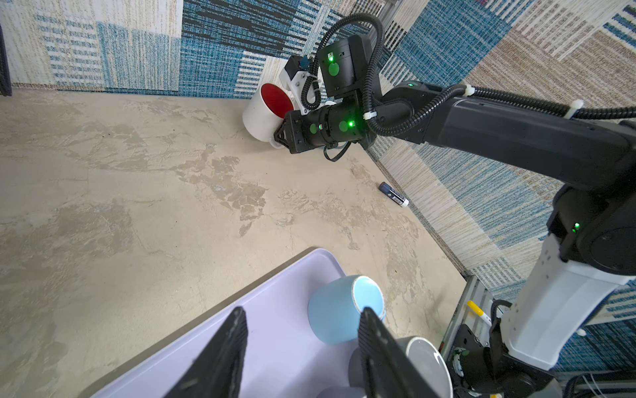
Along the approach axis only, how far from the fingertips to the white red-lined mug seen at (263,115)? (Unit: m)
around 0.385 m
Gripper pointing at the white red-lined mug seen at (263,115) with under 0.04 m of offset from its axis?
no
